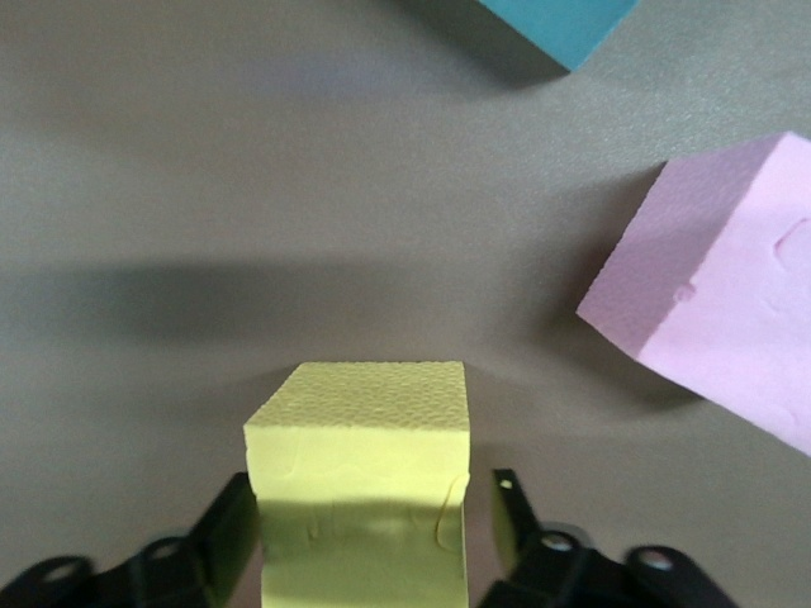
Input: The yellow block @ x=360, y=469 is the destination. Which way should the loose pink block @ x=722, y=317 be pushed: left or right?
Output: Left.
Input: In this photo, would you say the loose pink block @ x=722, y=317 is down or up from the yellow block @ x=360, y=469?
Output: Up.
